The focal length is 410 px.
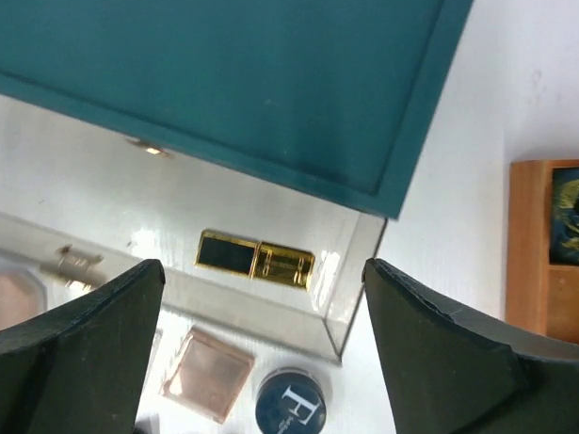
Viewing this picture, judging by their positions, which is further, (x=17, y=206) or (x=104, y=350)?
(x=17, y=206)

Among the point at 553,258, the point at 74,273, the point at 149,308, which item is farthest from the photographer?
the point at 553,258

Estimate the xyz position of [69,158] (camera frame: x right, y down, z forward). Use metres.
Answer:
(-0.201, -0.053, 0.360)

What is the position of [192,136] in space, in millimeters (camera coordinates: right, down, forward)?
(-49, -40, 202)

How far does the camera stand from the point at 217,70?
0.202 metres

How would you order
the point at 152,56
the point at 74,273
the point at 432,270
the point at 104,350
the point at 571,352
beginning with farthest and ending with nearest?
the point at 432,270 → the point at 74,273 → the point at 152,56 → the point at 104,350 → the point at 571,352

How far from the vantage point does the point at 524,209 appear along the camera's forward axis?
0.356 m

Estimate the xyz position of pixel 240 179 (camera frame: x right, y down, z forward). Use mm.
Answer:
(-45, -34, 368)

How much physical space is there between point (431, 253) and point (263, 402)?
203mm

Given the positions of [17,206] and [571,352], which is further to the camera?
[17,206]

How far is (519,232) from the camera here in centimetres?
36.4

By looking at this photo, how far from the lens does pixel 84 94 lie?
199 millimetres

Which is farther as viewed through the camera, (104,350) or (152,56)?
(152,56)

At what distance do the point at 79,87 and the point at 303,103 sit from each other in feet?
0.370

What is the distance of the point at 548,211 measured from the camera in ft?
1.085

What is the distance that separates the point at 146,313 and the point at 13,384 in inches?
2.59

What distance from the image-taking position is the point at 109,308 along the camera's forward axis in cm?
9.7

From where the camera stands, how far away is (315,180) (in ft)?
0.669

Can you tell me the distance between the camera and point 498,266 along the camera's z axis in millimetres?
384

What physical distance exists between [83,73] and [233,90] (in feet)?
0.249

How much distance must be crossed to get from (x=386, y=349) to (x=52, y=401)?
0.091 meters

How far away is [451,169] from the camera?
376mm

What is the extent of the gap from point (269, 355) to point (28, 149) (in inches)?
11.53
